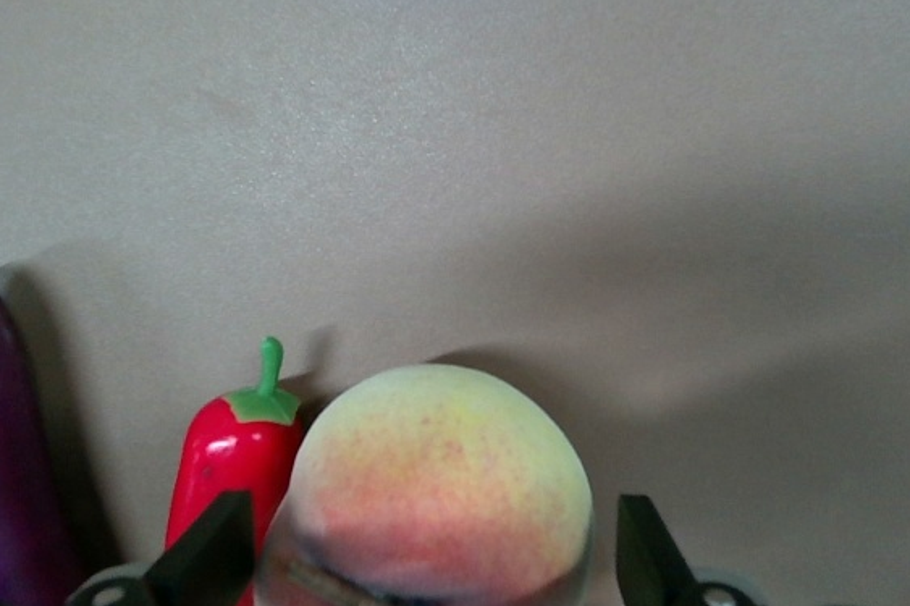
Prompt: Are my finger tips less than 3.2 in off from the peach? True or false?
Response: true

